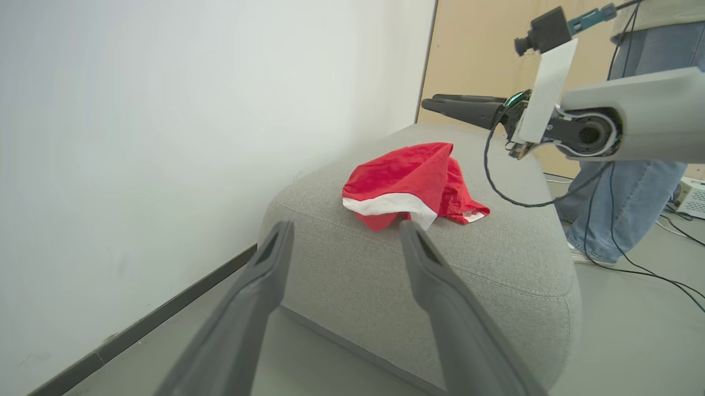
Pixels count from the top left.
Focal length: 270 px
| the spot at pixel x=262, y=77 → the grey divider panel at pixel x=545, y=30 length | Not in frame |
| white panel (x, y) | x=394, y=202 |
| the grey seat at pixel x=495, y=264 distance from lens | 0.38 m |
